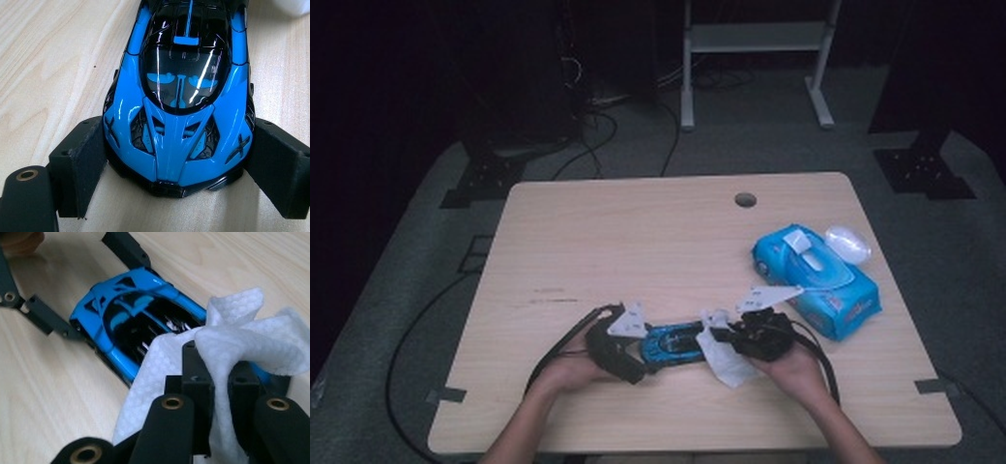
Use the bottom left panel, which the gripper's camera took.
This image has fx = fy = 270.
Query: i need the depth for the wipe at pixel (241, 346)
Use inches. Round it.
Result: Around 3 in.
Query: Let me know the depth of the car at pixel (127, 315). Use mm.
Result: Around 166 mm.
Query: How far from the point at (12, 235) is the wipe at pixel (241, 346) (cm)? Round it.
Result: Around 19 cm.
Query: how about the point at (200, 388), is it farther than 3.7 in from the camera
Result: No.
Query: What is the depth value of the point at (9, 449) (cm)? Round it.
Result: Around 16 cm.
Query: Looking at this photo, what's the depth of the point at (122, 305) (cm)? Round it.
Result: Around 17 cm.
